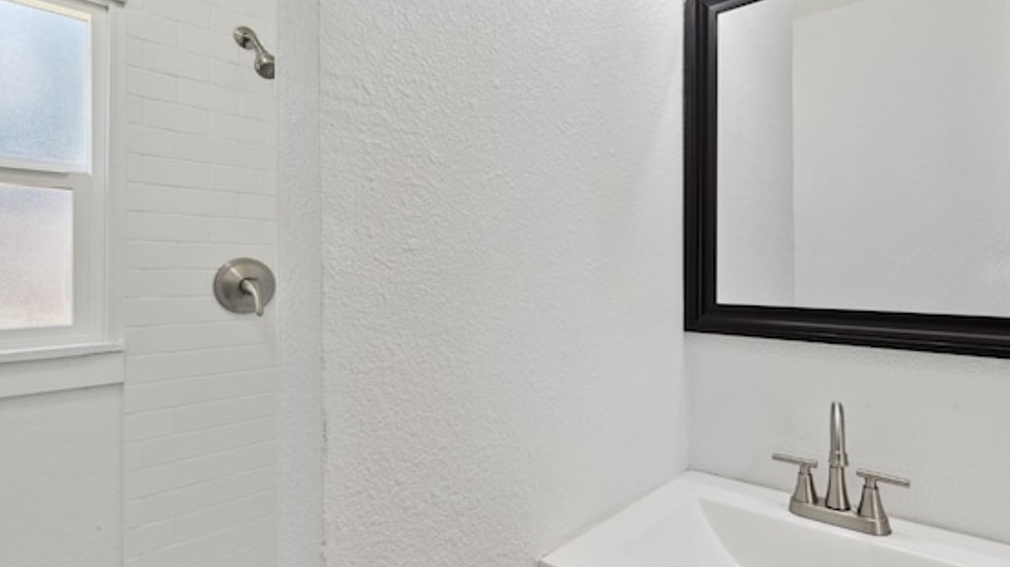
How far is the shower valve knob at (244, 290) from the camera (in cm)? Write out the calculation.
Edges: (212, 286), (276, 286)
True size ≈ 19.3 cm
Apparent size = 276 - 212 = 64 px
Focal length ≈ 550 px
Depth = focal length × true size / apparent size = 550 × 19.3 / 64 = 165.9 cm
